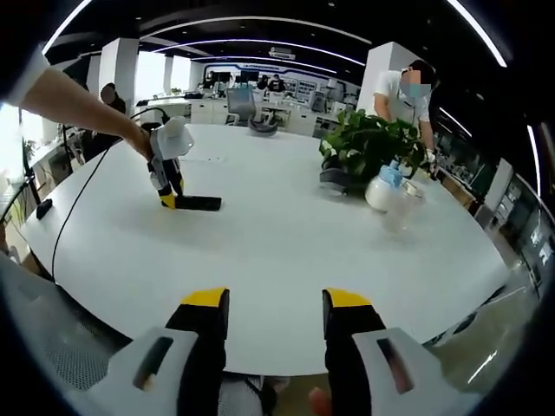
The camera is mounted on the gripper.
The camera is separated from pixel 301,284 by 28 cm.
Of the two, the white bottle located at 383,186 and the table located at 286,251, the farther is the white bottle.
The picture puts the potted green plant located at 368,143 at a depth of 47 cm.
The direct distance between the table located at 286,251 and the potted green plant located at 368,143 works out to 39 cm.
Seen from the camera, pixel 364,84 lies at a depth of 239 cm.
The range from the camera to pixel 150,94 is 346 cm.
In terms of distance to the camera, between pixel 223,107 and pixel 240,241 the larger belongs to pixel 223,107.
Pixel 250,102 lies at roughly 219 cm from the camera.
